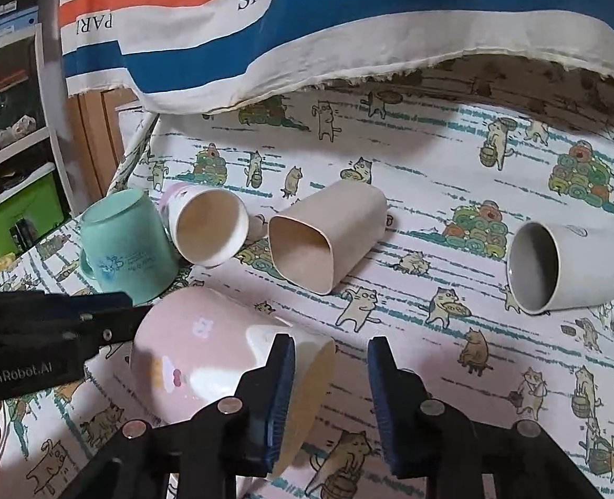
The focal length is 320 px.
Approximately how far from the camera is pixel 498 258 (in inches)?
12.01

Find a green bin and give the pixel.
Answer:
(16, 207)

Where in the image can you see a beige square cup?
(325, 238)

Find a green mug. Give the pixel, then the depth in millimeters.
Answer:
(126, 244), 254 millimeters

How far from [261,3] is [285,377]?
36.7 cm

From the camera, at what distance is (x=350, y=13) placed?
0.197m

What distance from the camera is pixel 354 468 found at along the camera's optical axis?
155 millimetres

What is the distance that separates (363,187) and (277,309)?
14.1 cm

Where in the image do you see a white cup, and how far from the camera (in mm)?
[207, 228], 339 mm

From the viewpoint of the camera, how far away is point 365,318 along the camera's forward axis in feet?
0.842

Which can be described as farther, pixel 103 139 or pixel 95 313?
pixel 103 139

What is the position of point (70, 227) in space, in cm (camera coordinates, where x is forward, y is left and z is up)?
(44.3, 40.6, 4.2)

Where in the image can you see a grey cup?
[562,266]

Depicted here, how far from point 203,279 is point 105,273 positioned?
9.8cm

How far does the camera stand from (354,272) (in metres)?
0.304

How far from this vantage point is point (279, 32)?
237mm

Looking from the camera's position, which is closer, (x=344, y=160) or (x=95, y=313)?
(x=95, y=313)

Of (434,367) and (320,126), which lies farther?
(320,126)

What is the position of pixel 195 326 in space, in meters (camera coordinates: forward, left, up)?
(0.143, 0.053, -0.036)

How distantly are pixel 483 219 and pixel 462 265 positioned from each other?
0.062 m

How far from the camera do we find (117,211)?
0.248 meters

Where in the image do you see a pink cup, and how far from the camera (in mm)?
[205, 355], 132 mm

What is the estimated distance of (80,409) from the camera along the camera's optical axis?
183mm
